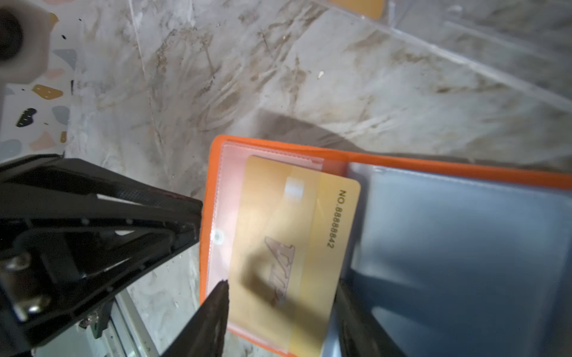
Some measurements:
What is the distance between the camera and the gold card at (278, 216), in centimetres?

9.3

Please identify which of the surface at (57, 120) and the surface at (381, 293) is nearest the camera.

surface at (381, 293)

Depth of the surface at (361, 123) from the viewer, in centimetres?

9.7

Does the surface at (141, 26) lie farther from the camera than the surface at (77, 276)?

yes

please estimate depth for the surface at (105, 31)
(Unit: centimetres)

29.3

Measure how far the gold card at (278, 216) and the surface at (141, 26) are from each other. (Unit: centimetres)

27.8

